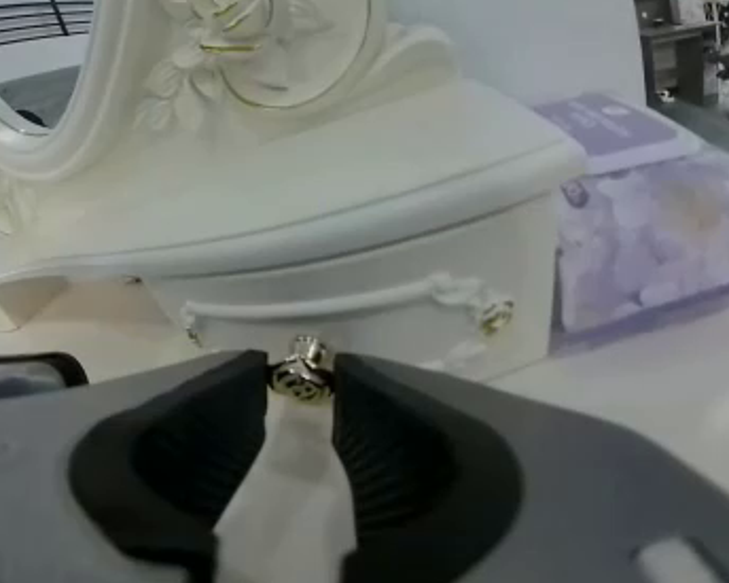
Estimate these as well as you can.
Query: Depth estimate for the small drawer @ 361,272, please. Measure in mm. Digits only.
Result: 111
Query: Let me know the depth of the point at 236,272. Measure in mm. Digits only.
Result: 114
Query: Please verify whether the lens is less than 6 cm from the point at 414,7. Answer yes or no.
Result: No
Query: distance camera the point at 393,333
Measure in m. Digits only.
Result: 0.124
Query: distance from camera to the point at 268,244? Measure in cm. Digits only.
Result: 9.2
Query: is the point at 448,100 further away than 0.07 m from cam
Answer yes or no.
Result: Yes
